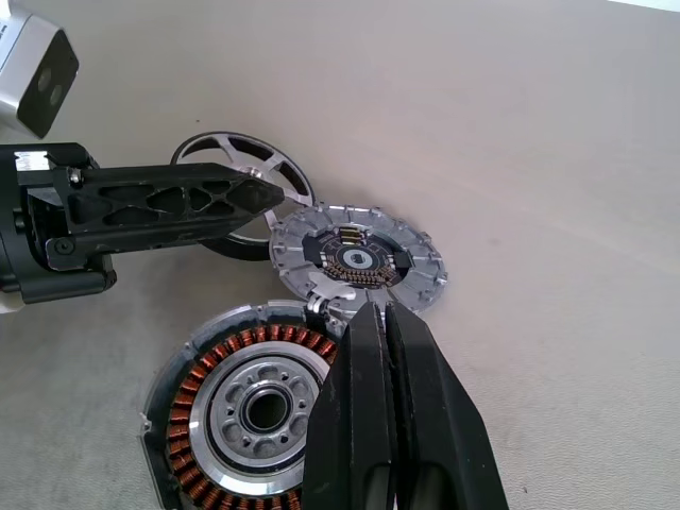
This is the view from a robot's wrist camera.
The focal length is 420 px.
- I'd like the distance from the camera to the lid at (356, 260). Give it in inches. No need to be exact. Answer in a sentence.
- It's roughly 8 inches from the lens.
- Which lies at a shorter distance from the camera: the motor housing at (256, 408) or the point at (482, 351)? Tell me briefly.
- The motor housing at (256, 408), I think.
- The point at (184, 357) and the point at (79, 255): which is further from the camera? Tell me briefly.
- Probably the point at (184, 357).
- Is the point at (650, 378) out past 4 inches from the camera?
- Yep
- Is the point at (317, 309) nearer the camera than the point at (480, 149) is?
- Yep
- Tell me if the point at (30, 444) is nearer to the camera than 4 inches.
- Nope
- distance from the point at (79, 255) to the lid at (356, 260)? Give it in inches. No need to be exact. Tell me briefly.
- Best guess: 5 inches.
